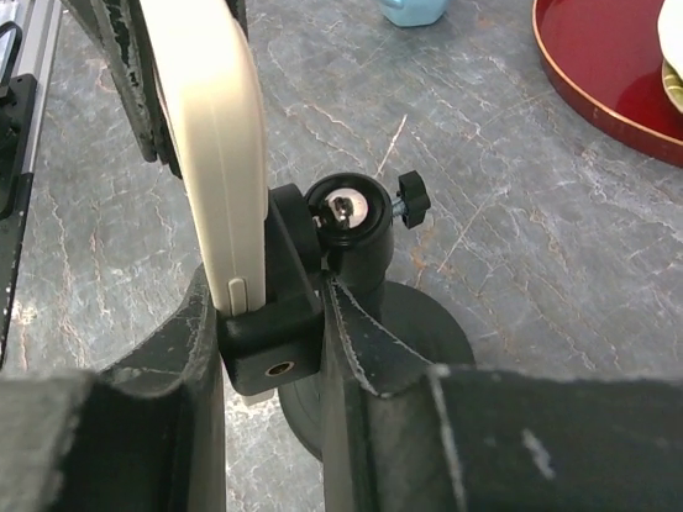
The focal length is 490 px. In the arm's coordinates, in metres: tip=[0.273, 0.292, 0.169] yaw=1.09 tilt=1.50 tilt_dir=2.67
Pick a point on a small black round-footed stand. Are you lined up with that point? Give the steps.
Small black round-footed stand: pixel (352, 206)
Where the gripper would land if it went straight down: (279, 284)
Gap right in the picture ≈ 0.025 m
Gap up in the picture ≈ 0.015 m
Picture right, in the arm's axes = (cos(yaw), sin(yaw)) = (cos(1.09), sin(1.09)) = (0.462, 0.887)
Picture up, in the arm's axes = (-sin(yaw), cos(yaw)) = (-0.887, 0.462)
Move = gap right × picture right + gap up × picture up = 0.025 × (0.462, 0.887) + 0.015 × (-0.887, 0.462) = (-0.002, 0.029) m
Goal = tip + move = (0.273, 0.292) + (-0.002, 0.029) = (0.271, 0.321) m
Distance to move = √((-0.002)² + 0.029²) = 0.029 m
Lined up (within 0.02 m)? 0.029 ≥ 0.02, so no
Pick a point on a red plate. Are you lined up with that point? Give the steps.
Red plate: pixel (599, 0)
Where the gripper would land if it went straight down: (279, 284)
Gap right in the picture ≈ 0.261 m
Gap up in the picture ≈ 0.328 m
Picture right, in the arm's axes = (cos(yaw), sin(yaw)) = (cos(1.09), sin(1.09)) = (0.462, 0.887)
Picture up, in the arm's axes = (-sin(yaw), cos(yaw)) = (-0.887, 0.462)
Move = gap right × picture right + gap up × picture up = 0.261 × (0.462, 0.887) + 0.328 × (-0.887, 0.462) = (-0.170, 0.383) m
Goal = tip + move = (0.273, 0.292) + (-0.170, 0.383) = (0.103, 0.675) m
Distance to move = √((-0.170)² + 0.383²) = 0.419 m
Lined up (within 0.02 m)? 0.419 ≥ 0.02, so no
